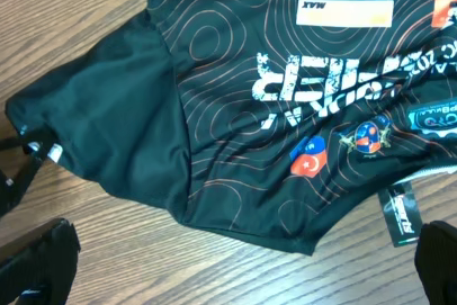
Q1. Which way would a fan aimed from the small black label at (401,209) at the small white label at (321,12) push the air, right or left as seen by the camera?
Options: left | right
A1. left

Q2. If a finger tracing straight across the picture must touch the small black label at (401,209) before the small white label at (321,12), does it start from the right or left?
Options: left | right
A2. right

